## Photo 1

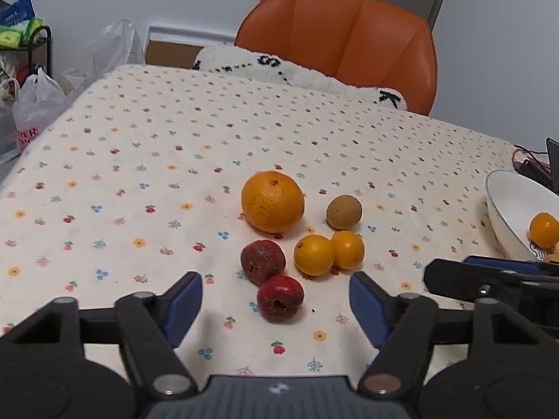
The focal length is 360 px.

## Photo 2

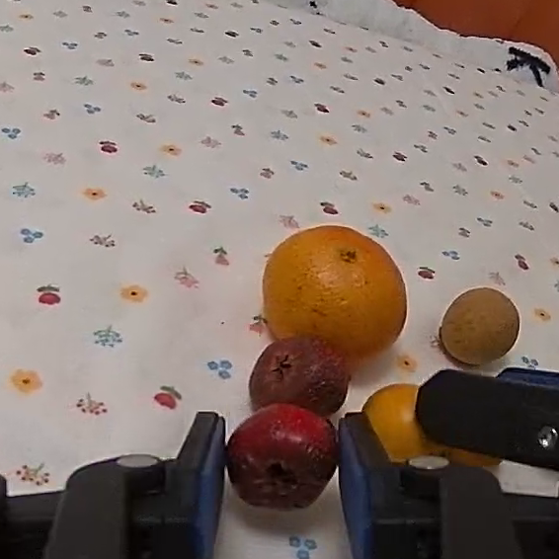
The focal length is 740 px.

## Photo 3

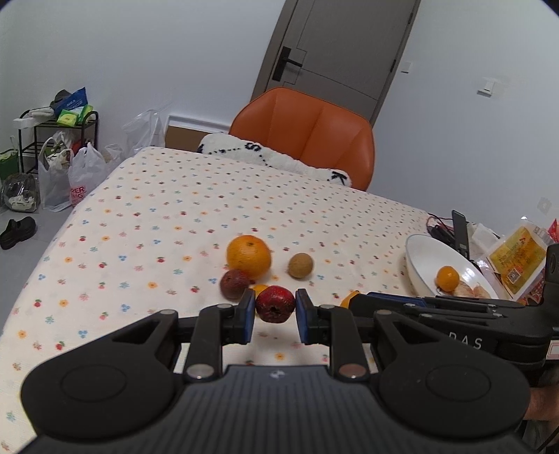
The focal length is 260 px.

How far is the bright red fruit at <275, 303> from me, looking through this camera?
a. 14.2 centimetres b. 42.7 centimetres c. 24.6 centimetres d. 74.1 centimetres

a

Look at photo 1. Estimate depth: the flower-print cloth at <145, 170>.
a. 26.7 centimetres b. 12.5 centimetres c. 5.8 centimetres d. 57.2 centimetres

a

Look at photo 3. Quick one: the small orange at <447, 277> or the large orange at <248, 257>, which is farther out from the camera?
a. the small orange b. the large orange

a

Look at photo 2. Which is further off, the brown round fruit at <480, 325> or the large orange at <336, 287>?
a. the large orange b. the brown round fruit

b

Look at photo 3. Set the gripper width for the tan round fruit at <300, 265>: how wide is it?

2.6 centimetres

